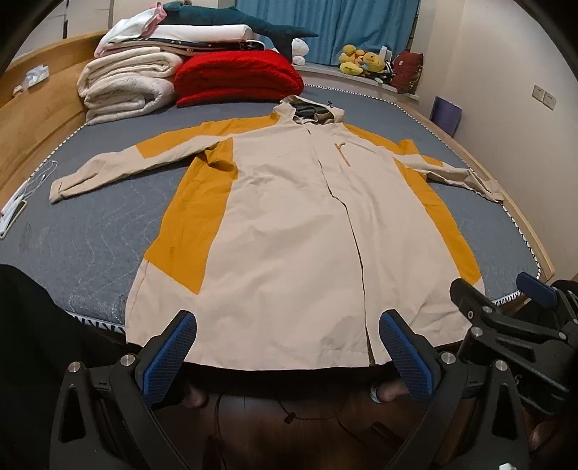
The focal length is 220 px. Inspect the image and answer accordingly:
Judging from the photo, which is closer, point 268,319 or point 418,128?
point 268,319

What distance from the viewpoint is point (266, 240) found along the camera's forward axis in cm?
31.8

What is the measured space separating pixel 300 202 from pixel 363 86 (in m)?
1.411

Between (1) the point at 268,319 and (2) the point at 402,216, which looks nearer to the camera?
(1) the point at 268,319

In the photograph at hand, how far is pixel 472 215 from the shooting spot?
0.485m

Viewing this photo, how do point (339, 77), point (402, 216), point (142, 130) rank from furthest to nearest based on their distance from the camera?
1. point (339, 77)
2. point (142, 130)
3. point (402, 216)

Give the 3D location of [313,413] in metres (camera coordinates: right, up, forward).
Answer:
(0.067, -0.439, 0.453)

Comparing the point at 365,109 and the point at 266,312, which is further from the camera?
the point at 365,109

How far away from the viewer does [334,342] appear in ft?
0.754

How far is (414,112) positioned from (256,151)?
4.199 ft

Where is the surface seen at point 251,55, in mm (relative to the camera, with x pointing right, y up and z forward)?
(-156, 811, 683)

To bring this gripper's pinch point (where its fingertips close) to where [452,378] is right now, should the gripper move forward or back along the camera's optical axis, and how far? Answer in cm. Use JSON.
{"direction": "back", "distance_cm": 7.9}

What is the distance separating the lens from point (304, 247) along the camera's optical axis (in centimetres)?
31.0

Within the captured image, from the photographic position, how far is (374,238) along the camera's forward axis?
0.347m

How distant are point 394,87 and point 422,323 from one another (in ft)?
5.518

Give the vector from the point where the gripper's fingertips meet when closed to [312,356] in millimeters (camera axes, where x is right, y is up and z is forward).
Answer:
(27, -87, 87)

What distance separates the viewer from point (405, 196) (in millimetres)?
453

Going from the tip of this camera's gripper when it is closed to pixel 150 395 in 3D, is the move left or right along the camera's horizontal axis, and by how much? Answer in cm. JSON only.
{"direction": "left", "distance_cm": 5.0}

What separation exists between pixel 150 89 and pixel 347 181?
93.2 cm

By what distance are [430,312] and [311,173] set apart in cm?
35.9

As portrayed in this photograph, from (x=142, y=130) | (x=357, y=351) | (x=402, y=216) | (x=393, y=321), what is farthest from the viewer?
(x=142, y=130)

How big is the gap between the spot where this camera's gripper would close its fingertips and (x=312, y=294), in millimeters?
142

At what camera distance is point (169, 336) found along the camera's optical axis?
0.083m

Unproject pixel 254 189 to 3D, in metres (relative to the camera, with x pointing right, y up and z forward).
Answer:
(-0.063, 0.101, 0.397)

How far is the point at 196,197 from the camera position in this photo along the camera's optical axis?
0.367 m

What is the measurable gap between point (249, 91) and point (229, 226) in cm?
80.8

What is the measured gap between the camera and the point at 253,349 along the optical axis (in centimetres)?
22.5
